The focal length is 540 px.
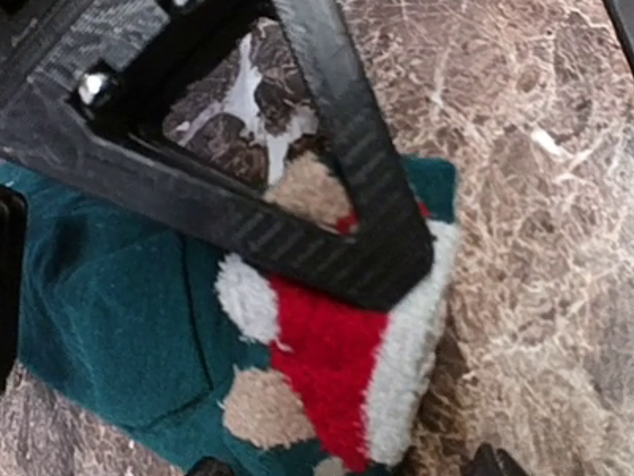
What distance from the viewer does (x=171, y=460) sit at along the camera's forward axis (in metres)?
0.139

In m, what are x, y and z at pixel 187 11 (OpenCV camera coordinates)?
(-0.020, -0.034, 0.075)

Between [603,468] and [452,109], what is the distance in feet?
0.307

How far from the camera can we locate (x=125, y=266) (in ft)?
0.496

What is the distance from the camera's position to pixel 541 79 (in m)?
0.125

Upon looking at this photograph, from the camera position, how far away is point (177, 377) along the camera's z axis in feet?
0.464

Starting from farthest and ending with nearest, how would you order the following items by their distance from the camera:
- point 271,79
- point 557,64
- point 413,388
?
1. point 271,79
2. point 557,64
3. point 413,388

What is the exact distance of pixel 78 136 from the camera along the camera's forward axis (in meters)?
0.077

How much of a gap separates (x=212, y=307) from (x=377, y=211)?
68mm

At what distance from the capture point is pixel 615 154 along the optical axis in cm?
11.2

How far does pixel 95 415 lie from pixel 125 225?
6.0 cm

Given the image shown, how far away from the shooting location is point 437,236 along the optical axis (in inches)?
3.81

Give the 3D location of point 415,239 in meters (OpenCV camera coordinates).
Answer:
(0.017, 0.000, 0.092)

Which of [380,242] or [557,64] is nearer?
[380,242]

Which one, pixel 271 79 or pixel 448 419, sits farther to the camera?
pixel 271 79

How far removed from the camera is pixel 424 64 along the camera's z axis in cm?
14.2

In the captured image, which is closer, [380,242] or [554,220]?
[380,242]

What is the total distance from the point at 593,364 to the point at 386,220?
5.6 centimetres

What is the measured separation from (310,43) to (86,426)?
138 mm

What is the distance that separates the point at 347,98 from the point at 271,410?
0.064 meters

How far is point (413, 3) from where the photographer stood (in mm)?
150

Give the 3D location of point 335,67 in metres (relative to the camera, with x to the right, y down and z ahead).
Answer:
(0.003, -0.026, 0.082)

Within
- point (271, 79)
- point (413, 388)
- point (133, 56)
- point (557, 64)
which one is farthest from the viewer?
point (271, 79)
